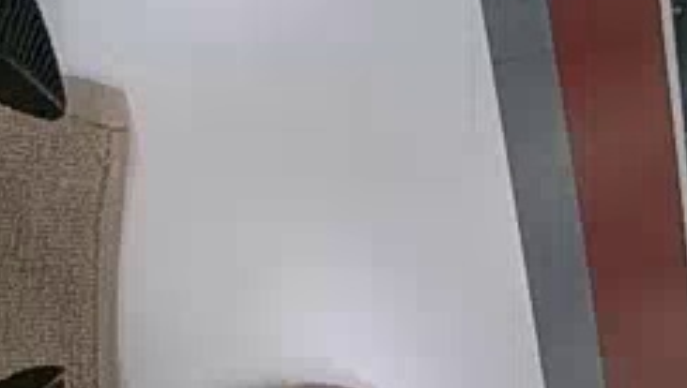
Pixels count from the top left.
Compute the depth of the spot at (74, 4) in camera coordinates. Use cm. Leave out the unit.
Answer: 22.9
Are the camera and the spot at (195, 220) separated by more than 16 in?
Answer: no
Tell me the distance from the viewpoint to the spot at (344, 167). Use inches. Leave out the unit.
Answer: 12.3
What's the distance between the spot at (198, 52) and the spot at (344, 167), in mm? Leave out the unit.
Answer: 94
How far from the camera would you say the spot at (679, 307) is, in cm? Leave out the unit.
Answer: 267.6
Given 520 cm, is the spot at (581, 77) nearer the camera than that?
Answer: yes
